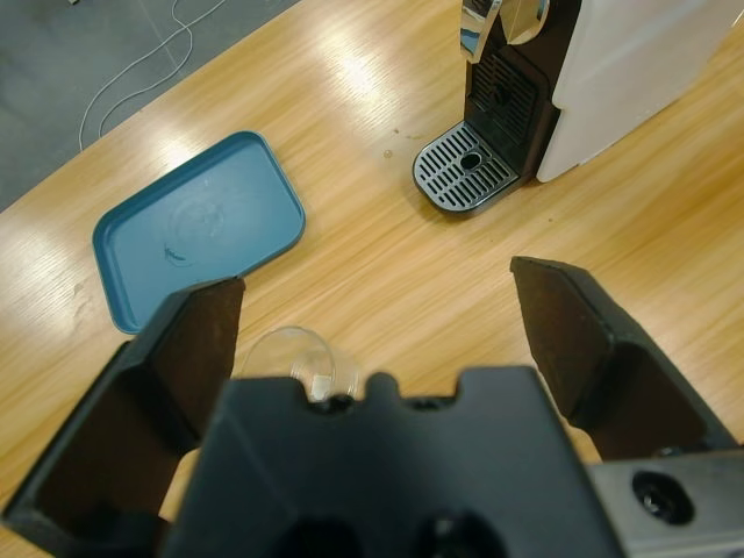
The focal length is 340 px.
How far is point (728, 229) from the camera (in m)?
0.294
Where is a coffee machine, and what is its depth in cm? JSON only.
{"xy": [566, 74], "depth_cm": 20.7}
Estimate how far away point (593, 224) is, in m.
0.317
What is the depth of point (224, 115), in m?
0.433
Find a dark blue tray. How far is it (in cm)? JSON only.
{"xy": [223, 214], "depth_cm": 39.3}
